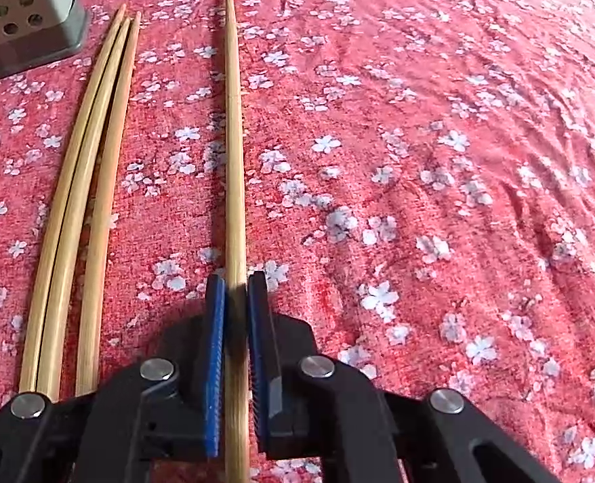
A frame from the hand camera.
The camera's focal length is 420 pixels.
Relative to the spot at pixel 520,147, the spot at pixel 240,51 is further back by 4 cm.
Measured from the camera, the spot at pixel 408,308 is 13 cm away.
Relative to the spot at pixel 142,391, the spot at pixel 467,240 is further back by 7 cm.
